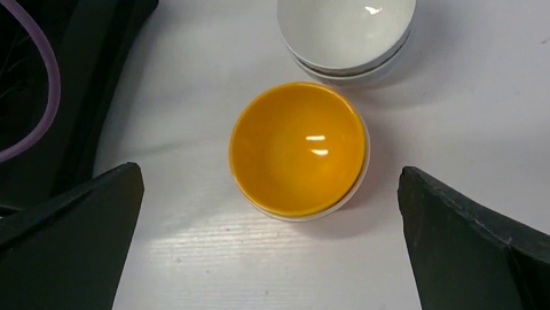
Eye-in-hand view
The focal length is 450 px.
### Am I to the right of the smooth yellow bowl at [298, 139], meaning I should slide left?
no

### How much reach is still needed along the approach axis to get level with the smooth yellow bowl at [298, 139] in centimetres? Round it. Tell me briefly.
Approx. 16 cm.

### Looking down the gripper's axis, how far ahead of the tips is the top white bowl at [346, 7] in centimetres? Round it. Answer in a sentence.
I'd say 25 cm.

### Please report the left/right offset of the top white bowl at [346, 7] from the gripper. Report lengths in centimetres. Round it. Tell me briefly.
6 cm right, approximately.

